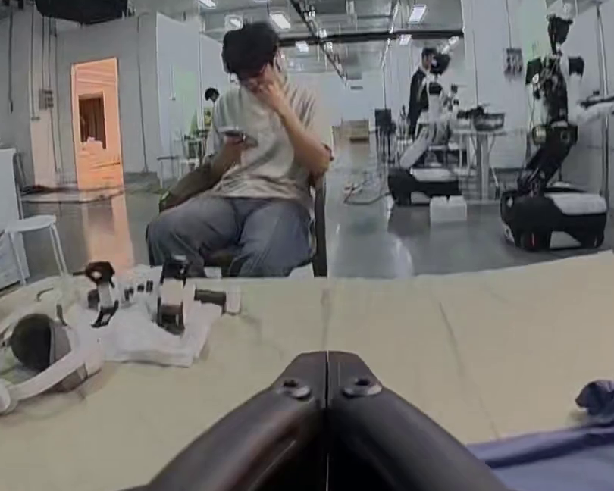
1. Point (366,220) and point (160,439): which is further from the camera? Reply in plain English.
Between point (160,439) and point (366,220), the one that lies farther from the camera is point (366,220).
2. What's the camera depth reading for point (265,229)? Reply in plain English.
The range from the camera to point (265,229) is 4.4 feet.
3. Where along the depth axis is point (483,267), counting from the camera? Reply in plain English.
From where the picture was taken, point (483,267) is about 7.9 feet away.
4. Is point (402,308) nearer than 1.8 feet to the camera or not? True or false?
False
